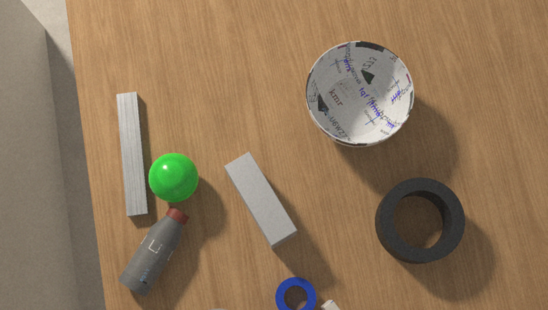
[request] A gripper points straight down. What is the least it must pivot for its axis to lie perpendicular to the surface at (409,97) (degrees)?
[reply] 83
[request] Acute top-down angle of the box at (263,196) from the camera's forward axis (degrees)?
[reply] 29
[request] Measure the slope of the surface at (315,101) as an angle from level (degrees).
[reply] 56
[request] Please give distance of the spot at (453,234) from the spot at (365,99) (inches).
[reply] 9
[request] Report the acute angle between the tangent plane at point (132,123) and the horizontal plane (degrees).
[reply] 0
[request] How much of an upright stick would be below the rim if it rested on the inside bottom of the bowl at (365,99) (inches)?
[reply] 3
